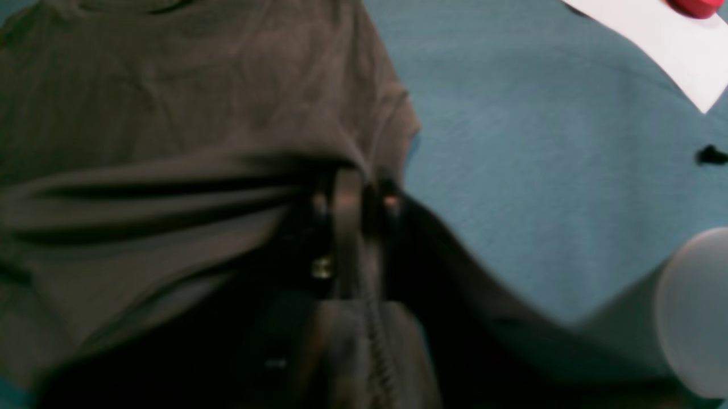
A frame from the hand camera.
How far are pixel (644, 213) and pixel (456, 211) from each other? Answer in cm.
9.5 cm
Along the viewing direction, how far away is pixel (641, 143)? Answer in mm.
165 mm
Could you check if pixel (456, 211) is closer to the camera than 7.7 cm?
no
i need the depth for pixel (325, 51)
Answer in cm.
16.8 cm
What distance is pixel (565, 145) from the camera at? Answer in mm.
169 mm
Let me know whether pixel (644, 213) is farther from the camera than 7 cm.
yes
